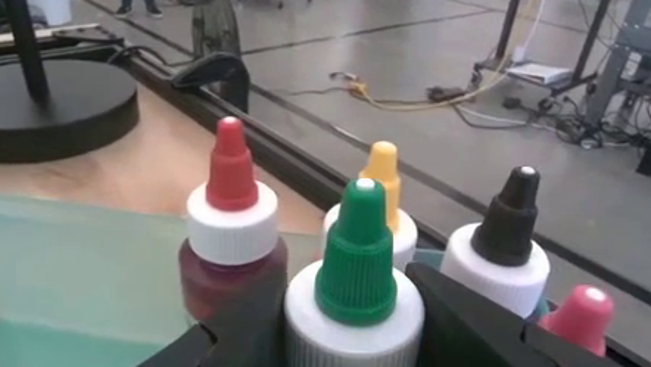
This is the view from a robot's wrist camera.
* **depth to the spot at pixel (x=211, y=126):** 0.396 m
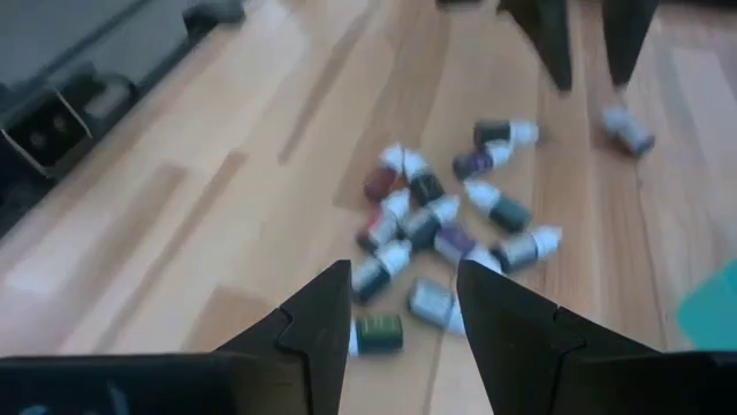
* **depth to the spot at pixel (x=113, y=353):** 0.196 m
